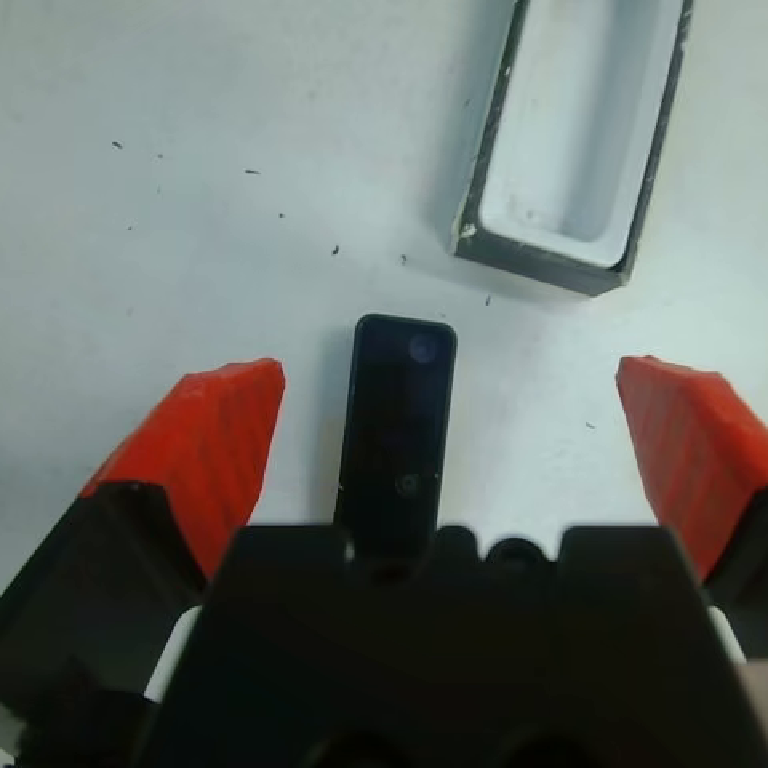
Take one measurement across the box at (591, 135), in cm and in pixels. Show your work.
True span ≈ 4.8 cm
Edges: (487, 109), (659, 153)
Apparent span = sqrt((659 - 487)^2 + (153 - 109)^2) = 178 px
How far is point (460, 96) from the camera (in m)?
0.14
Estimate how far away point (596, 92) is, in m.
0.14
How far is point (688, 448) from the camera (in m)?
0.09
